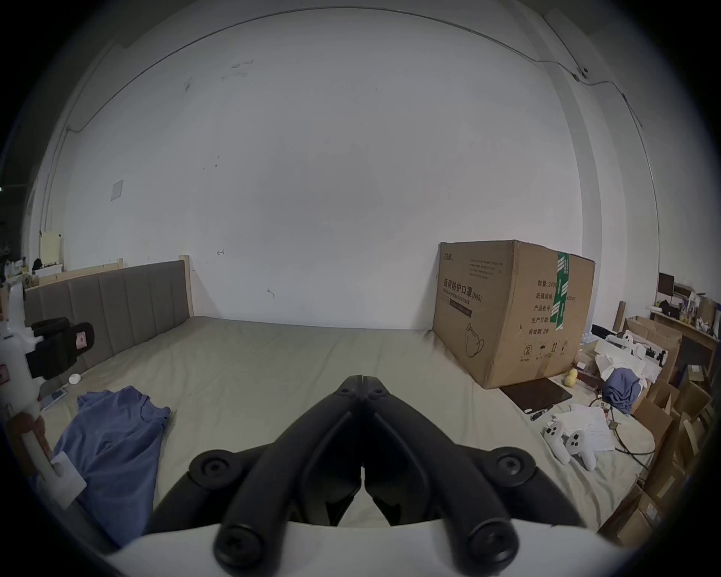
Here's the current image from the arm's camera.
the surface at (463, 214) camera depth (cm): 108.1
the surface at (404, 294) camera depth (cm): 116.2
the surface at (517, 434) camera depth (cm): 36.9
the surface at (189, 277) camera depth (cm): 108.4
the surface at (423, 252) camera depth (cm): 112.3
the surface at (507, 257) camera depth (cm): 55.0
